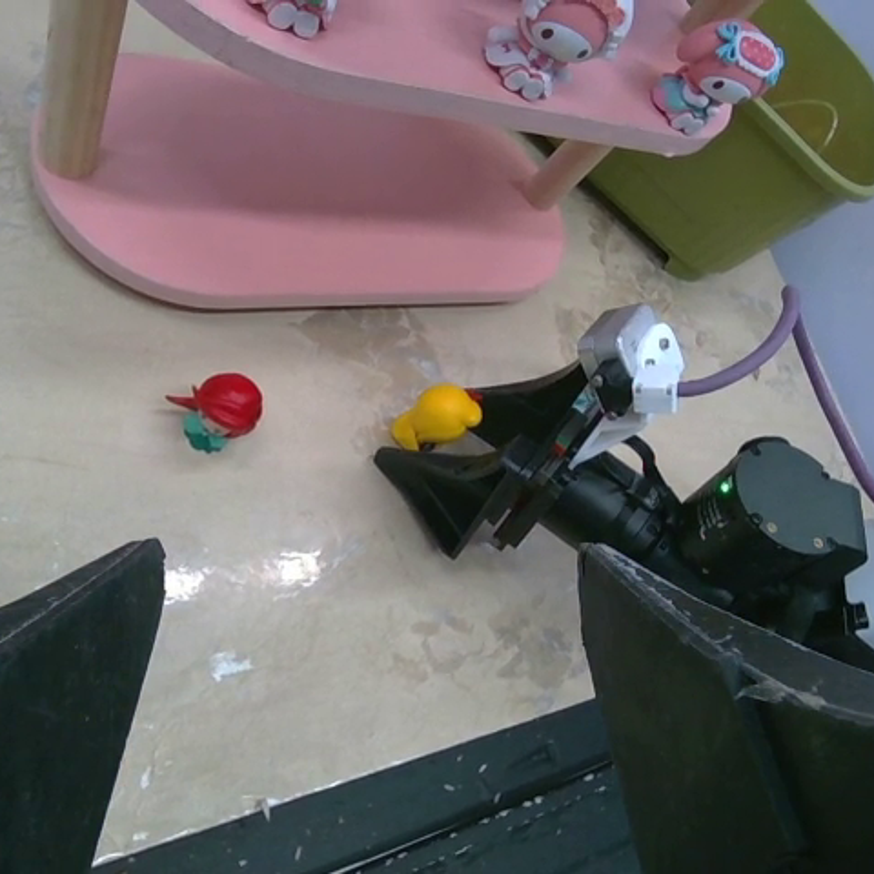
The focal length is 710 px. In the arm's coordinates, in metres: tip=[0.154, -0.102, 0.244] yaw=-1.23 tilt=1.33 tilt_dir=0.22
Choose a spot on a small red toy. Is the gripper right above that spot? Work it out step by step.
Small red toy: at (223, 405)
Where the gripper would land: (156, 690)
Offset right in the picture: about 0.003 m
Offset up in the picture: about 0.132 m
Picture right, in the arm's axes = (cos(yaw), sin(yaw)) = (cos(-1.23), sin(-1.23)) = (0.334, -0.942)
Picture up, in the arm's axes = (-sin(yaw), cos(yaw)) = (0.942, 0.334)
Move = offset right * picture right + offset up * picture up = 0.003 * (0.334, -0.942) + 0.132 * (0.942, 0.334) = (0.125, 0.041) m
New position = tip + move = (0.154, -0.102) + (0.125, 0.041) = (0.279, -0.061) m
Length of the move = sqrt(0.125^2 + 0.041^2) = 0.132 m
Lined up (within 0.02 m)? 0.132 >= 0.02, so no
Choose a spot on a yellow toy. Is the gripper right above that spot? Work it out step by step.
Yellow toy: at (445, 410)
Where the gripper would land: (156, 690)
Offset right in the picture: about 0.131 m
Offset up in the picture: about 0.160 m
Picture right, in the arm's axes = (cos(yaw), sin(yaw)) = (cos(-1.23), sin(-1.23)) = (0.334, -0.942)
Picture up, in the arm's axes = (-sin(yaw), cos(yaw)) = (0.942, 0.334)
Move = offset right * picture right + offset up * picture up = 0.131 * (0.334, -0.942) + 0.160 * (0.942, 0.334) = (0.194, -0.070) m
New position = tip + move = (0.154, -0.102) + (0.194, -0.070) = (0.348, -0.172) m
Length of the move = sqrt(0.194^2 + (-0.070)^2) = 0.206 m
Lined up (within 0.02 m)? 0.206 >= 0.02, so no
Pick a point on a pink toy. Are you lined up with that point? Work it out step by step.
Pink toy: at (732, 62)
Where the gripper would land: (156, 690)
Offset right in the picture: about 0.190 m
Offset up in the picture: about 0.282 m
Picture right, in the arm's axes = (cos(yaw), sin(yaw)) = (cos(-1.23), sin(-1.23)) = (0.334, -0.942)
Picture up, in the arm's axes = (-sin(yaw), cos(yaw)) = (0.942, 0.334)
Move = offset right * picture right + offset up * picture up = 0.190 * (0.334, -0.942) + 0.282 * (0.942, 0.334) = (0.329, -0.085) m
New position = tip + move = (0.154, -0.102) + (0.329, -0.085) = (0.483, -0.187) m
Length of the move = sqrt(0.329^2 + (-0.085)^2) = 0.340 m
Lined up (within 0.02 m)? 0.340 >= 0.02, so no
